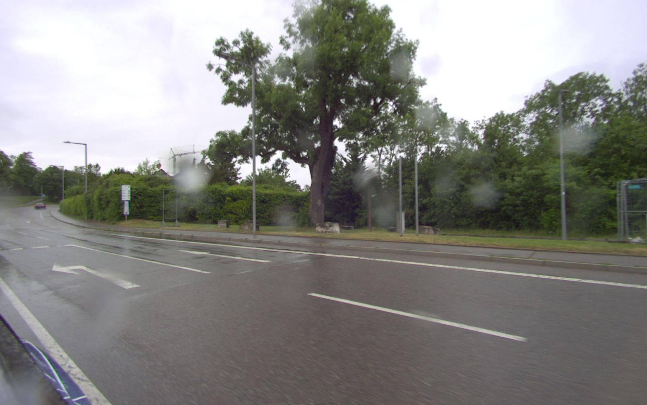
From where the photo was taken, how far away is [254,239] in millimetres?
14158

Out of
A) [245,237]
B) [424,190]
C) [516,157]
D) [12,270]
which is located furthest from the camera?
[424,190]

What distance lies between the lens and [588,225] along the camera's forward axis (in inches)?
735

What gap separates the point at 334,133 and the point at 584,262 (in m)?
9.60

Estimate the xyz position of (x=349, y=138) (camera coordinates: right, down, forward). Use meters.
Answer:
(1.54, -2.99, 16.49)

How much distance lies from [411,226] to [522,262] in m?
27.2

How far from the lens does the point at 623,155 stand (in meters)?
18.6

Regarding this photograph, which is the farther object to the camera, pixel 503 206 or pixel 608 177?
pixel 503 206

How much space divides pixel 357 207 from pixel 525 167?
2234cm

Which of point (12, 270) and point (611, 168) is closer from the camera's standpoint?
point (12, 270)

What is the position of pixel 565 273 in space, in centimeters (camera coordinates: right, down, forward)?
(478, 136, 650)

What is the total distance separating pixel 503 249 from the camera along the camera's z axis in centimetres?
921

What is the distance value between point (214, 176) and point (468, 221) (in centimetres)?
2386

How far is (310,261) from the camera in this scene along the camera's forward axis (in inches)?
742

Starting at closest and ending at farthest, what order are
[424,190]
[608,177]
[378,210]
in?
[608,177] → [424,190] → [378,210]

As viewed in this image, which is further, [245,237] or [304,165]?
[304,165]

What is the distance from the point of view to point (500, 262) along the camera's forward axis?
802 cm

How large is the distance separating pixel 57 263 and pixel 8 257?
9.74ft

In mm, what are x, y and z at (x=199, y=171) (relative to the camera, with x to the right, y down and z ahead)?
(-11663, -2794, 32933)

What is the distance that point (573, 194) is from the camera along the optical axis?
20008 mm

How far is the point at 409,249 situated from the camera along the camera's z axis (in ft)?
31.5

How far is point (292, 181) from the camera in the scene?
44.3 metres

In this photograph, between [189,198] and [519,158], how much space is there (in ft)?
91.7
